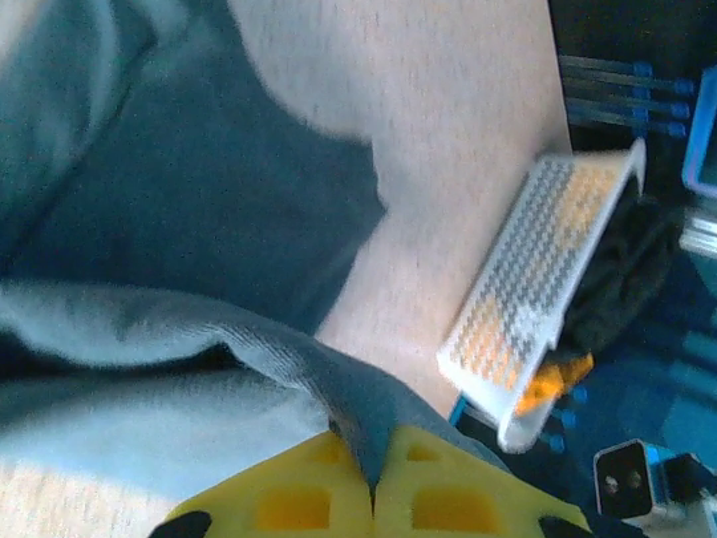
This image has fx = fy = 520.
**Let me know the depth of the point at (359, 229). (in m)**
0.351

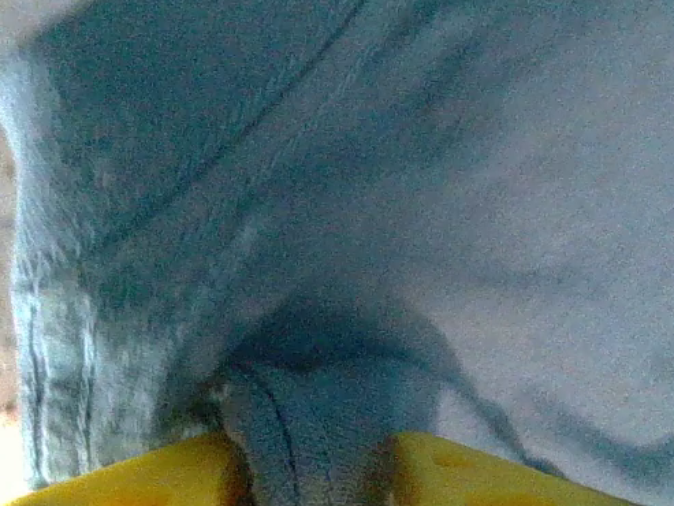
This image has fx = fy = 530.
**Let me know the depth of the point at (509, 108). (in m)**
0.098

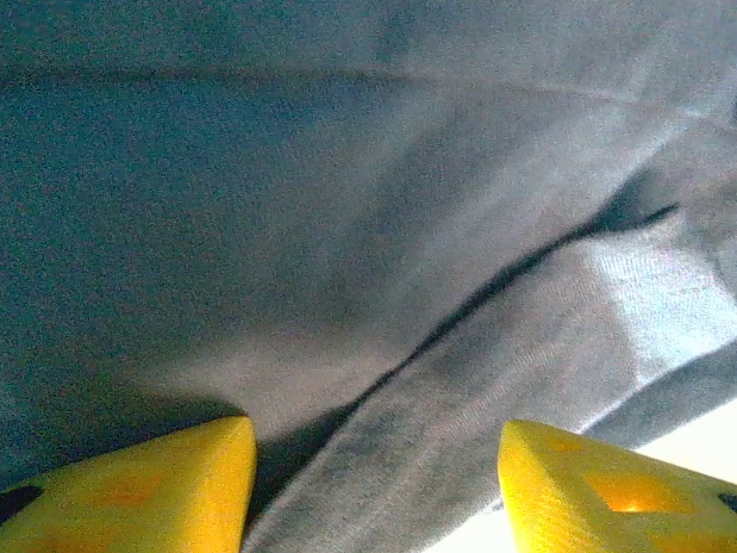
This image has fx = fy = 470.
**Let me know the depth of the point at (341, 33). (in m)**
0.062

